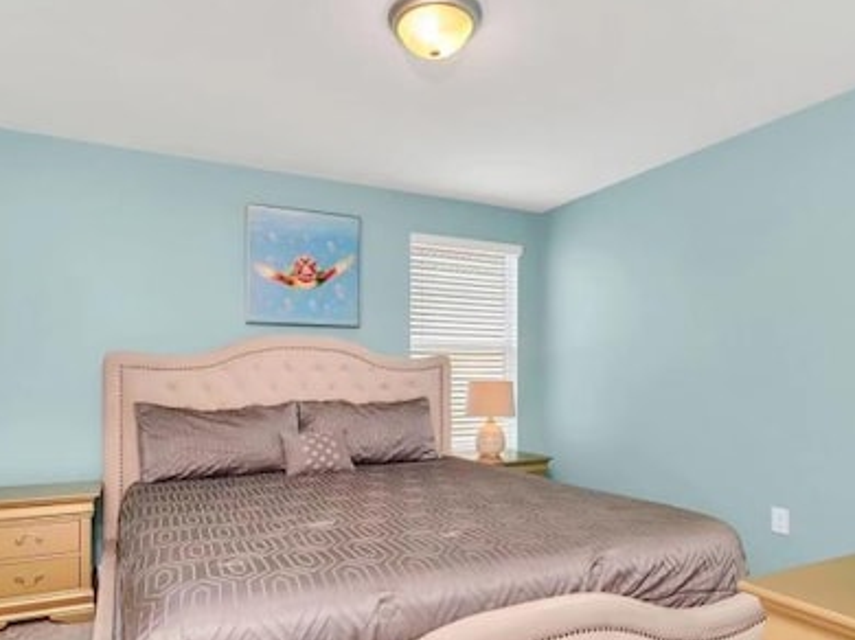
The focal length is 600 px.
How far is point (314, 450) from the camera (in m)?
3.025
